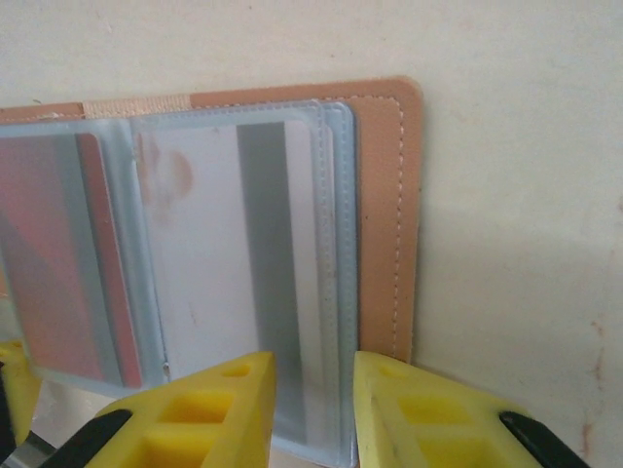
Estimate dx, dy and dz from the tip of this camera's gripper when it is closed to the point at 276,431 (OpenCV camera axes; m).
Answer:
(-0.011, 0.022, 0.014)

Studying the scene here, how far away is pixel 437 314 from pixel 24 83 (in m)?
0.15

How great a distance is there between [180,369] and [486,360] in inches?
3.46

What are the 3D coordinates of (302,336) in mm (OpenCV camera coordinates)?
(-2, 25, 95)

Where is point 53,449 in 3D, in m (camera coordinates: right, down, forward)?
(-0.132, 0.111, 0.195)

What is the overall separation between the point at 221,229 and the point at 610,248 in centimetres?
8.4

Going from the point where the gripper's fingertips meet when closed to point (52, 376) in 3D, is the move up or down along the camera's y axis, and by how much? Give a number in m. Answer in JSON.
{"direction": "down", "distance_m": 0.022}

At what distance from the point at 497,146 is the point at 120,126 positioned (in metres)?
0.10

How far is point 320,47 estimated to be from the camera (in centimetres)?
8.6

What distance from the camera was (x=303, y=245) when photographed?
89mm

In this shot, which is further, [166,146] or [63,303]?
[63,303]

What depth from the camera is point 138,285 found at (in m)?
0.12

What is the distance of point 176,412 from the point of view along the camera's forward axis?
0.07 meters

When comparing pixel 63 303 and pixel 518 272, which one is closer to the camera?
pixel 518 272

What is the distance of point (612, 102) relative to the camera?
0.220 ft

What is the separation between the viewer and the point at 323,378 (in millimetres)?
96

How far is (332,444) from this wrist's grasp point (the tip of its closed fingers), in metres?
0.02

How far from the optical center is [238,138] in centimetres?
8.9

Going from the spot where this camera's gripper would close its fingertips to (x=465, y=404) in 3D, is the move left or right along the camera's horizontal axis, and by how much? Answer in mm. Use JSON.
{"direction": "right", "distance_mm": 26}

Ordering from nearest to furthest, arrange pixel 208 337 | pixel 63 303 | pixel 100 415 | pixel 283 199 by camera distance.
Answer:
pixel 100 415
pixel 283 199
pixel 208 337
pixel 63 303

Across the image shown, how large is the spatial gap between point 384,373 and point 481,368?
0.085 ft

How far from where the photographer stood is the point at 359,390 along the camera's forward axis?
8.3 centimetres

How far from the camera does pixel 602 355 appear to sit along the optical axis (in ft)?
0.25

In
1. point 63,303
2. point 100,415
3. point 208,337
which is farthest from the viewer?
point 63,303

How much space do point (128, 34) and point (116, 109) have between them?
22 millimetres

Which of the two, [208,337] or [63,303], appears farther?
[63,303]

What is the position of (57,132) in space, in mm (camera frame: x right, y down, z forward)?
(-75, -30, 113)
